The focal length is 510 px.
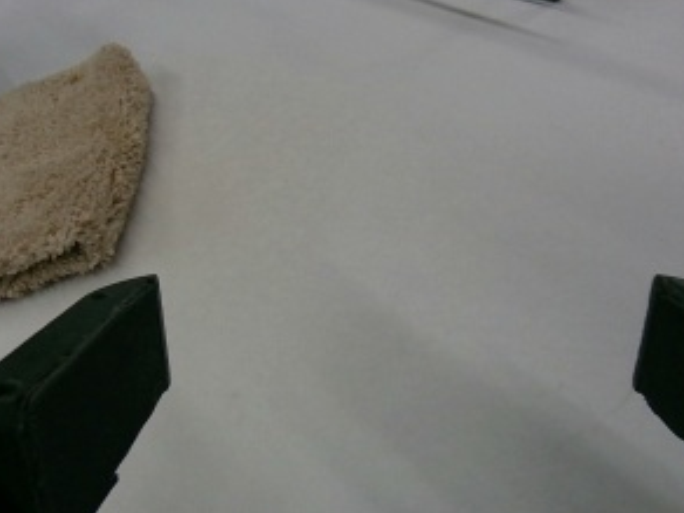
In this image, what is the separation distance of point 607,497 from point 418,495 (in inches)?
1.70

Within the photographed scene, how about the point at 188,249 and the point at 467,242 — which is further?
the point at 188,249

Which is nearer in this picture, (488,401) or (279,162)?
(488,401)

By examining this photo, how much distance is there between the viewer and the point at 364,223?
0.178m

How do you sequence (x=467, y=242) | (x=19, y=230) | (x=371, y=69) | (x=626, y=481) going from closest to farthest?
(x=626, y=481) → (x=467, y=242) → (x=19, y=230) → (x=371, y=69)

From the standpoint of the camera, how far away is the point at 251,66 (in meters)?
0.253

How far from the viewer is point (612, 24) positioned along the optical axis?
21.3cm

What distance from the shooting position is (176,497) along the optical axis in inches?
5.33

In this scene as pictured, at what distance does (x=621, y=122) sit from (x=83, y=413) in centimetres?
18.8

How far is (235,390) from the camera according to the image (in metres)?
0.151

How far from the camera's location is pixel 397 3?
26.0 centimetres

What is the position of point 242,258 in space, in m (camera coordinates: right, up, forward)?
(-0.035, -0.001, 0.180)

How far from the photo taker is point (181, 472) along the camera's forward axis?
0.139 meters

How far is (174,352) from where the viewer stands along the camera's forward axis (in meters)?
0.163

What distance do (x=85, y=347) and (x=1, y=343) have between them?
14.0cm

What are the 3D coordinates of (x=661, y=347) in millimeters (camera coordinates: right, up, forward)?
(53, -15, 83)

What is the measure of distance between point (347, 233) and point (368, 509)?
0.288ft

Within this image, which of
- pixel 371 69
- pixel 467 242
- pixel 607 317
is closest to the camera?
pixel 607 317

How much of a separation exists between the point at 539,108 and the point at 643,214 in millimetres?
60

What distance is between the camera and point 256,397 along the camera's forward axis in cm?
14.8

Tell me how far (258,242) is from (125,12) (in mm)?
230

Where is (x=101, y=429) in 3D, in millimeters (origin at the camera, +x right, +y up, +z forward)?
(-34, -25, 72)

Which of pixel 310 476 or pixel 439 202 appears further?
pixel 439 202
